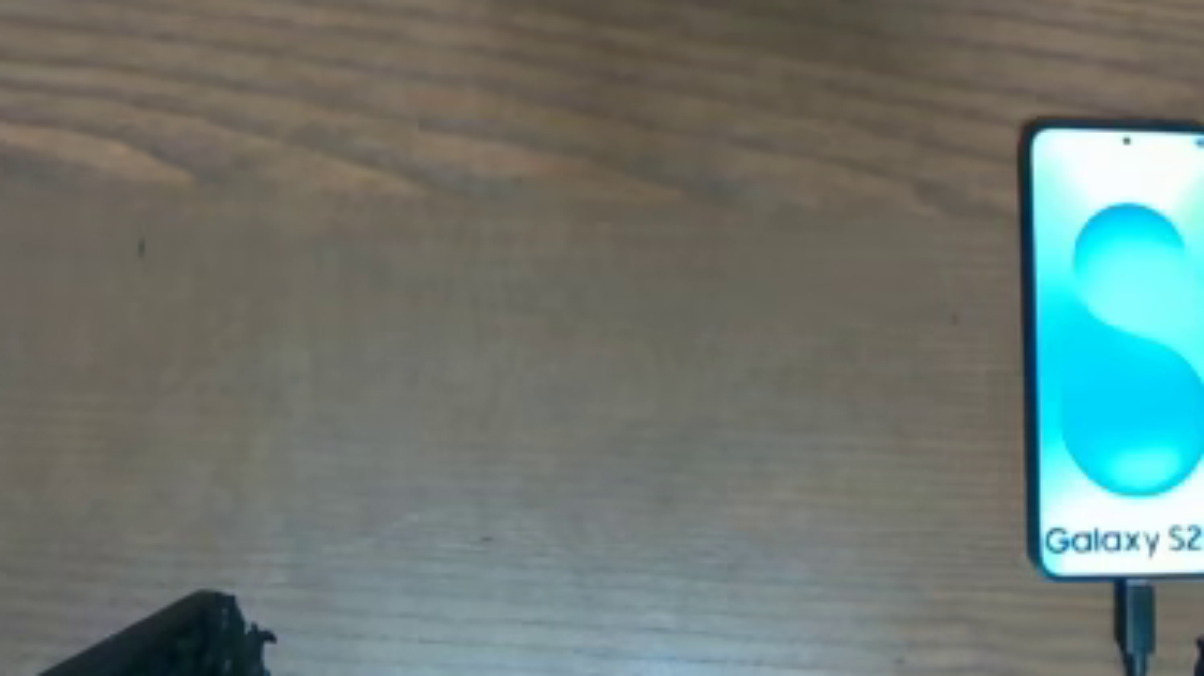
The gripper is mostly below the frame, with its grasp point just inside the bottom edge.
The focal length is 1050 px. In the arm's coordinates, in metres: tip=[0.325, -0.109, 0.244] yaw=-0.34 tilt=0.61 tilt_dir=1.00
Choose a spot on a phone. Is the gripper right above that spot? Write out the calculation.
Phone: at (1125, 178)
Going straight down, the gripper lands at: (609, 495)
Offset right in the picture ≈ 0.177 m
Offset up in the picture ≈ 0.110 m
Picture right, in the arm's axes = (cos(yaw), sin(yaw)) = (cos(-0.34), sin(-0.34)) = (0.943, -0.333)
Picture up, in the arm's axes = (-sin(yaw), cos(yaw)) = (0.333, 0.943)
Move = offset right * picture right + offset up * picture up = 0.177 * (0.943, -0.333) + 0.110 * (0.333, 0.943) = (0.204, 0.045) m
Target = tip + move = (0.325, -0.109) + (0.204, 0.045) = (0.529, -0.064) m
Distance to move = sqrt(0.204^2 + 0.045^2) = 0.209 m
Lined up (within 0.02 m)? 0.209 >= 0.02, so no
